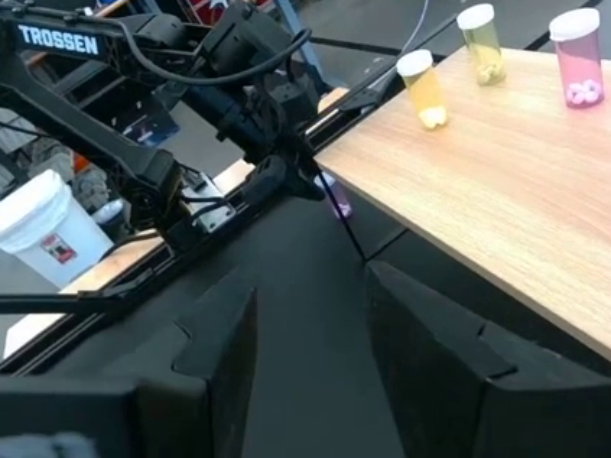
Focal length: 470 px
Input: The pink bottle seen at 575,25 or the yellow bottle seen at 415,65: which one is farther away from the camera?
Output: yellow bottle
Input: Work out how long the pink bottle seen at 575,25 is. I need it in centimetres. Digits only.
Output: 7
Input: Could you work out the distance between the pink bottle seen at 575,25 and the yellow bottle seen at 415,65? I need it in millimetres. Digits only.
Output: 109
